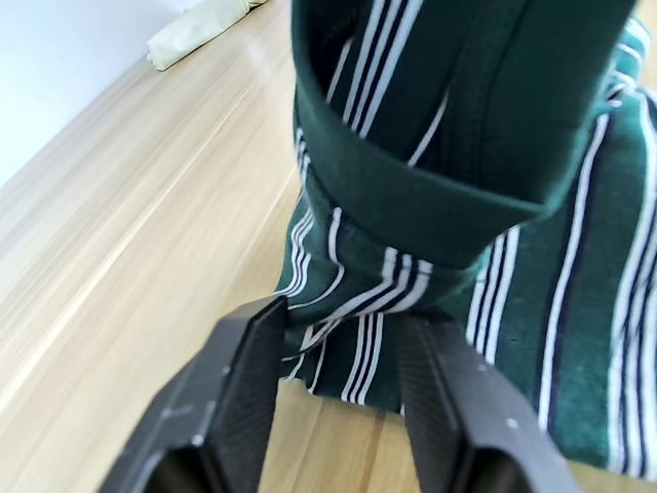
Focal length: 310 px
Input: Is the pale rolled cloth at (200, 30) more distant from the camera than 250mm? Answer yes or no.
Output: yes
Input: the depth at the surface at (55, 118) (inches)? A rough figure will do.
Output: 21in from the camera.
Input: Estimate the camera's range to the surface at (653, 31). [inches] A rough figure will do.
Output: I'd estimate 6in.
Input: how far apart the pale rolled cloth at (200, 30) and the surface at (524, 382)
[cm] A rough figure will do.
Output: About 63cm apart.
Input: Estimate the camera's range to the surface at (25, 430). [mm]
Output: Depth: 166mm.
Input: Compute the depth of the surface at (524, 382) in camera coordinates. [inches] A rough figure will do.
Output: Somewhere near 4in.
